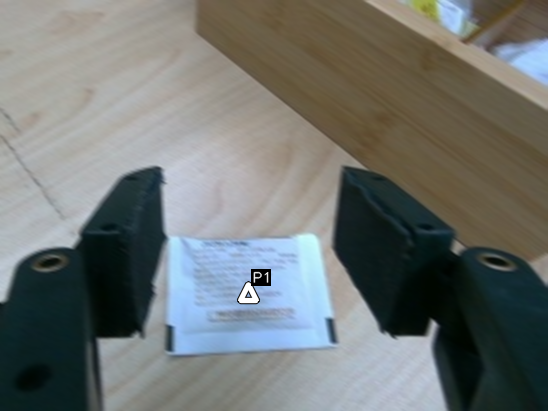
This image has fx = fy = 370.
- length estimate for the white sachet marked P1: 6.7 centimetres.
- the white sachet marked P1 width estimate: 4.6 centimetres.
